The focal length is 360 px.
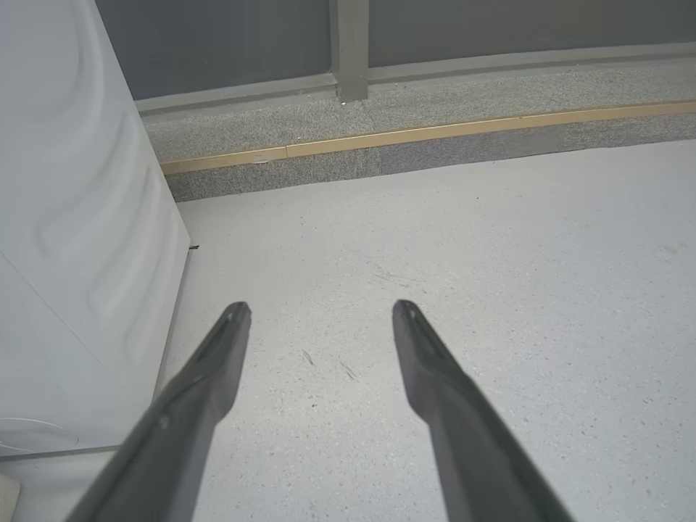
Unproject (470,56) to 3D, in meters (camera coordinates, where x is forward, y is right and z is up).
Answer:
(1.132, 0.379, 0.636)

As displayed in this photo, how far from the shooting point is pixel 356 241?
79.3cm

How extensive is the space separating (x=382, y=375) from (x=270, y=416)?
0.178m

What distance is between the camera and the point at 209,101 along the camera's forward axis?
1.036 metres

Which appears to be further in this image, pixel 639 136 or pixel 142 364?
pixel 639 136

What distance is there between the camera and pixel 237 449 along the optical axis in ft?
1.570

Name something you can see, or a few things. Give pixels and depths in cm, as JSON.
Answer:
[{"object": "washing machine", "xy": [4, 218], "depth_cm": 29.0}]

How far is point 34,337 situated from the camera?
30.9 cm

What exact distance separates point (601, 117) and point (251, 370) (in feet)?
3.587

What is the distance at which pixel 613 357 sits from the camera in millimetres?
569

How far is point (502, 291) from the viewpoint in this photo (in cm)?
67.7

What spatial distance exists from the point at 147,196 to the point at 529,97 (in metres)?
1.025

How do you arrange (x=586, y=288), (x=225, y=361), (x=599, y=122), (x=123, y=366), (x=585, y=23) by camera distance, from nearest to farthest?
(x=225, y=361)
(x=123, y=366)
(x=586, y=288)
(x=599, y=122)
(x=585, y=23)

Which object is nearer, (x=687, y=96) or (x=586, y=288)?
(x=586, y=288)

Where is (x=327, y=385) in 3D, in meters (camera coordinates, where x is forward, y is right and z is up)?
(0.548, -0.033, -0.192)

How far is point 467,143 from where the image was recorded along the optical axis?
974 millimetres

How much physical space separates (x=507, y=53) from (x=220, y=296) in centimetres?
114.6

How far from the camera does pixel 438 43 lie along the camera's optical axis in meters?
1.083
